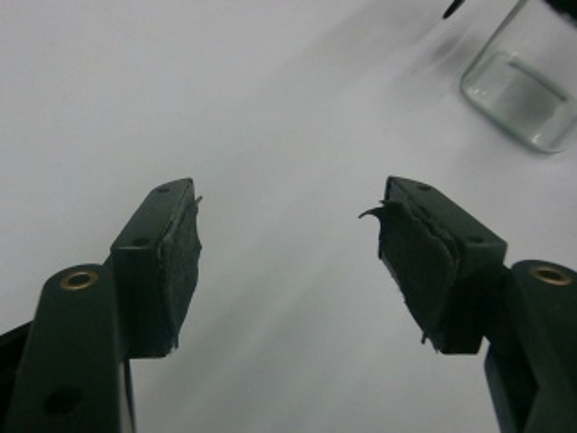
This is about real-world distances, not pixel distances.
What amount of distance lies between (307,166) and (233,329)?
0.090 meters

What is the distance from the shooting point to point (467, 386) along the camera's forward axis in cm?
16.9

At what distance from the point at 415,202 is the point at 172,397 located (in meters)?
0.114

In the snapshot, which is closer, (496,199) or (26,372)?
(26,372)

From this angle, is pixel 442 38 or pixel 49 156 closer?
pixel 49 156

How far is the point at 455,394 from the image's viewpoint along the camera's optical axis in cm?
16.6

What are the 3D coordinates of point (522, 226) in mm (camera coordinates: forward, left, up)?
(212, -122, -5)

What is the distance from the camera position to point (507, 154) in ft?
0.766

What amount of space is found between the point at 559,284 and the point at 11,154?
0.692 ft

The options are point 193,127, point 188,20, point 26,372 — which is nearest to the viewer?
point 26,372

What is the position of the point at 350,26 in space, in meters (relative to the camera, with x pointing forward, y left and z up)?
(0.260, -0.040, 0.125)

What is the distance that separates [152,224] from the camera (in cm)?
8.1

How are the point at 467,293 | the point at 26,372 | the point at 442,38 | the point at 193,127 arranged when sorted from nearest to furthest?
1. the point at 26,372
2. the point at 467,293
3. the point at 193,127
4. the point at 442,38

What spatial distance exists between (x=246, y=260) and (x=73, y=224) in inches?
3.08

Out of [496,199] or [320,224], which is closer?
[320,224]

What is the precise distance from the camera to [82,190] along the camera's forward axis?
174mm

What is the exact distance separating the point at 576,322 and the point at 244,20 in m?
0.238

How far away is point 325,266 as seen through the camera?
0.594ft

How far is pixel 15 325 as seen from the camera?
0.476 ft

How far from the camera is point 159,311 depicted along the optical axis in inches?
2.96

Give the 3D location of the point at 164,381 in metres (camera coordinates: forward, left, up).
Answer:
(0.146, 0.047, -0.063)

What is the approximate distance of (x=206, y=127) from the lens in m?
0.203
